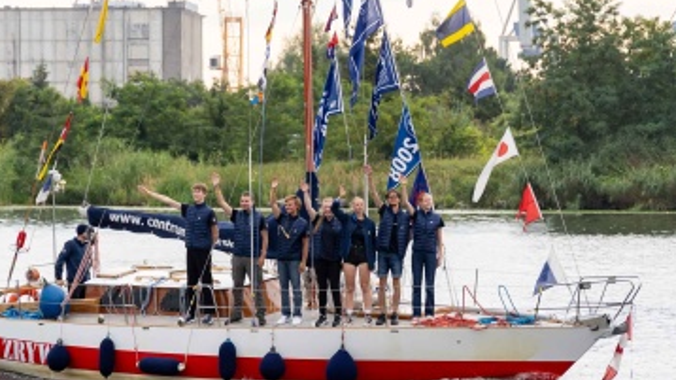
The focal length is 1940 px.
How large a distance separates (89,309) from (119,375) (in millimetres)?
1654

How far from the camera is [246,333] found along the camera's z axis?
3221cm

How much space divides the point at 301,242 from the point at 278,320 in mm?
1570

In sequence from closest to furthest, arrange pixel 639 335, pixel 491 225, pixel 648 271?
pixel 639 335 → pixel 648 271 → pixel 491 225

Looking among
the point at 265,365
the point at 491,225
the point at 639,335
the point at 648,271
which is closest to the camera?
the point at 265,365

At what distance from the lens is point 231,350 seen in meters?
32.3

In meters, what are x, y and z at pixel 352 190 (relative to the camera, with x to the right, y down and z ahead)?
(0.58, 0.00, 79.06)

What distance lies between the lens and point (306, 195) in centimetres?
3252

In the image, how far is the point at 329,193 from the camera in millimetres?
76525

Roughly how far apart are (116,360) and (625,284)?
2229 centimetres

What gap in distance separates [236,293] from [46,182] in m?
5.16

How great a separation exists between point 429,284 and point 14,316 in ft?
25.7

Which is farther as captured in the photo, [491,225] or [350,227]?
[491,225]

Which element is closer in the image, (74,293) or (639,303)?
(74,293)

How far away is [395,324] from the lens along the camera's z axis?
3223cm

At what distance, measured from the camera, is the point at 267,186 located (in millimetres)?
78284

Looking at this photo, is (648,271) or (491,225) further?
(491,225)

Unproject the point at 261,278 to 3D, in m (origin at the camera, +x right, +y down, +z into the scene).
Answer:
(-1.28, 1.48, 32.58)

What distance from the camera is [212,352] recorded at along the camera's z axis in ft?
107

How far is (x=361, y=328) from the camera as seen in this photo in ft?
105

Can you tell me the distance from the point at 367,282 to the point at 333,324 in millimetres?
961

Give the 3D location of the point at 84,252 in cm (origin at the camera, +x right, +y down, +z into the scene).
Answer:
(-461, 113, 3543)

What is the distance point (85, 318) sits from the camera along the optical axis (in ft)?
112
